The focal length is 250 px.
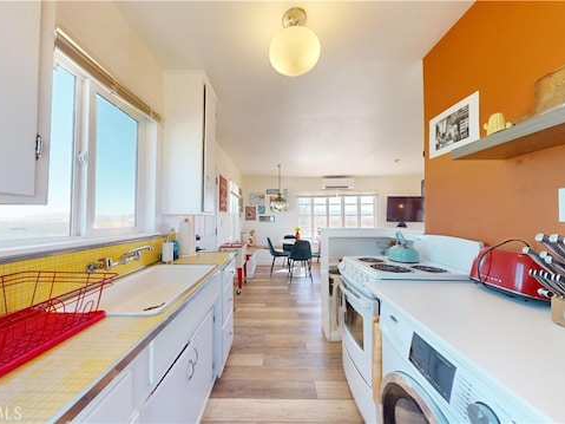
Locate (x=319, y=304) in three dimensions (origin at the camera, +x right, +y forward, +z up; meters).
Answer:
(0.49, 3.51, -1.29)

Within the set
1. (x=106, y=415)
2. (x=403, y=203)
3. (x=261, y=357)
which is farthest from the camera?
(x=403, y=203)

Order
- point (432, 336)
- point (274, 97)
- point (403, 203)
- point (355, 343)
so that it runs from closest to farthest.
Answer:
point (432, 336), point (355, 343), point (274, 97), point (403, 203)

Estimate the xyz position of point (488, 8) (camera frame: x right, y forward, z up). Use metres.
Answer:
(1.08, 1.37, 1.07)

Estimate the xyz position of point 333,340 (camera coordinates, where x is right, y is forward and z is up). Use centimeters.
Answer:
(48, 245, -125)

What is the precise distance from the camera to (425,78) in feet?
6.39

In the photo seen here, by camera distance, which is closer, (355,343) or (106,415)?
(106,415)

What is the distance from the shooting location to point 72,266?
110cm

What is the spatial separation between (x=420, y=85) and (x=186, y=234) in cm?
258

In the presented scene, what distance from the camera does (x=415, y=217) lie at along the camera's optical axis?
6.81 meters

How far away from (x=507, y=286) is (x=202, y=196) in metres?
1.99

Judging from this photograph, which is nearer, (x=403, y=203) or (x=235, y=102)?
(x=235, y=102)

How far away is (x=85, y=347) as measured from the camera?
0.65m

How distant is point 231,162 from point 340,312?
13.0 ft

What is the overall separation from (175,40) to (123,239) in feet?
4.64

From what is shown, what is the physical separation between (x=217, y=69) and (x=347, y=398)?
8.73 ft

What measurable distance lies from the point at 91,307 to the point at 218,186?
9.89 ft

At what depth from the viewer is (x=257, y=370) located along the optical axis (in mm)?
1958

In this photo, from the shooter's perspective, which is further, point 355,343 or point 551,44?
point 355,343

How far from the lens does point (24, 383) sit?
0.50m

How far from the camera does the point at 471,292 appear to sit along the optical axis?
44.1 inches

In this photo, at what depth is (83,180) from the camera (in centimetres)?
133

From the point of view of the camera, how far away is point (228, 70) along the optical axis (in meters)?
2.06
